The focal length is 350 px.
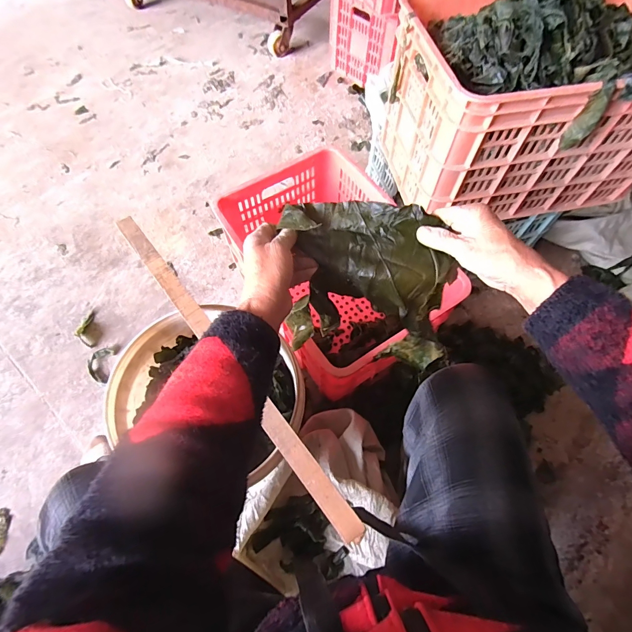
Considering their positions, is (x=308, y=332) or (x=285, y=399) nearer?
(x=308, y=332)

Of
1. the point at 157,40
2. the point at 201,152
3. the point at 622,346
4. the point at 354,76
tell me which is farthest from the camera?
the point at 157,40

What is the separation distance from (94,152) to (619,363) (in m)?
1.57

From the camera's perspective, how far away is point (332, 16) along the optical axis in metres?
1.33

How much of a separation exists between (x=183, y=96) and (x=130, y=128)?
0.819 feet

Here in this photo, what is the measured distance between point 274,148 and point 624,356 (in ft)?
4.08

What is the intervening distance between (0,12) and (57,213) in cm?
140.7

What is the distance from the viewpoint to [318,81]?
142.3 centimetres

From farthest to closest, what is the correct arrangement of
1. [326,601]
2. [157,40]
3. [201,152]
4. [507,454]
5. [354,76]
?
[157,40] > [354,76] > [201,152] > [507,454] > [326,601]

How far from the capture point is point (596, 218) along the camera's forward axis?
3.182 ft

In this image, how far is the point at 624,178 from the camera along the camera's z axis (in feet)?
2.39

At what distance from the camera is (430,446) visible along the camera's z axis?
1.425ft

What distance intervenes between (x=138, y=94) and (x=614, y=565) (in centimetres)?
193.3

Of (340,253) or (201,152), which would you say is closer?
(340,253)

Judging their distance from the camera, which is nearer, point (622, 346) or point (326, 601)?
point (622, 346)

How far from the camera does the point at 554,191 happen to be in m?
0.74

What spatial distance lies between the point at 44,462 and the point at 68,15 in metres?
1.93

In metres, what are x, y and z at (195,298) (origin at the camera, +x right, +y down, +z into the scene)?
(-0.342, -0.050, 1.003)

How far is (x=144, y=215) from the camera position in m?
1.14

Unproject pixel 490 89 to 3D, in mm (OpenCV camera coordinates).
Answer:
(289, -374, 584)

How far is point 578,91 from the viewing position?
53.8cm

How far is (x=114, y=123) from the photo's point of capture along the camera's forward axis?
4.373ft

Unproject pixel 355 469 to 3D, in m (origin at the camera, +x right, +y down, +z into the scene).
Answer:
(0.077, 0.300, 0.685)
